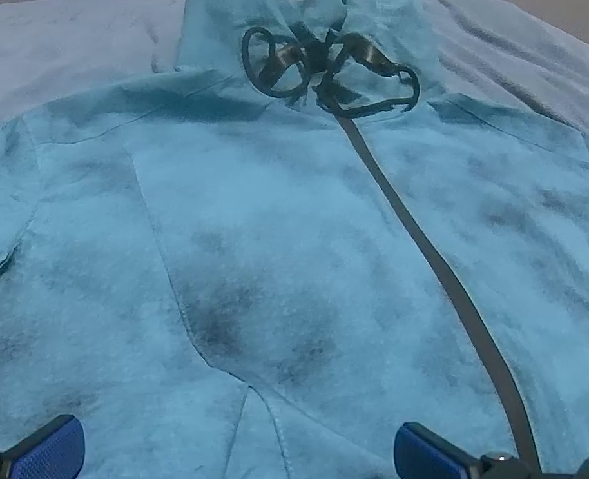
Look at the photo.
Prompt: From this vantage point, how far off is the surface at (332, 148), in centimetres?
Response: Approximately 39.0 centimetres.

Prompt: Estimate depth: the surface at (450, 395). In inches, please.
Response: Approximately 8.3 inches.

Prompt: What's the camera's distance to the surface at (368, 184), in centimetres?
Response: Approximately 34.6 centimetres.

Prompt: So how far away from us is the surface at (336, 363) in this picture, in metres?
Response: Approximately 0.216 metres.

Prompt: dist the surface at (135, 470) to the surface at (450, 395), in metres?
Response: Approximately 0.147 metres.

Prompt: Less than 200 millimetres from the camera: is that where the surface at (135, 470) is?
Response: Yes.

